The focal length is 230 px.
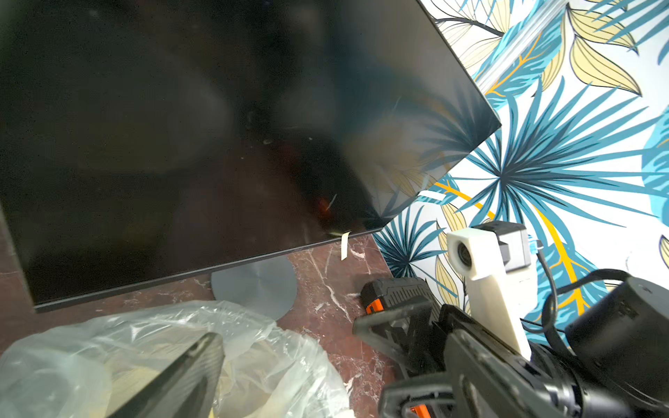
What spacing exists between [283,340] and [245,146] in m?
0.168

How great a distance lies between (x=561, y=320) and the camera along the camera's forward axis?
56.2 cm

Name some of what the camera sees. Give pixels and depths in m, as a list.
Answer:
- pale yellow sticky note (345, 246): 0.547 m

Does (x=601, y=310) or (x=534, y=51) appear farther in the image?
(x=534, y=51)

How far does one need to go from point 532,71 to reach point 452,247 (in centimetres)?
77.2

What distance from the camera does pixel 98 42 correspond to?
0.101 m

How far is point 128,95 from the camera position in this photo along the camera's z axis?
12.2 cm

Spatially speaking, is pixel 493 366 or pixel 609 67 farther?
pixel 609 67

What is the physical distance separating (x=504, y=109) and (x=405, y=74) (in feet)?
2.269

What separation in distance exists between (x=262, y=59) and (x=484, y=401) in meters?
0.182

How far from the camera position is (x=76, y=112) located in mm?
116

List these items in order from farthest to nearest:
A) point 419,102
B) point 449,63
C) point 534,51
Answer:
point 534,51, point 419,102, point 449,63

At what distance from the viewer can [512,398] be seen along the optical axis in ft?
0.201

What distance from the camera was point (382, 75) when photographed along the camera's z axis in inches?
7.89

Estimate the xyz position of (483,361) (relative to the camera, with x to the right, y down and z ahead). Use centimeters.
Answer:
(4.7, 4.6, 7.4)

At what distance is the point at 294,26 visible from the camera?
0.135 meters

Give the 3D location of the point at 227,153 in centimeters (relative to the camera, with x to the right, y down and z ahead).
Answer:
(-8.3, -4.0, 18.4)

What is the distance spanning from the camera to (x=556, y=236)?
58.6 centimetres
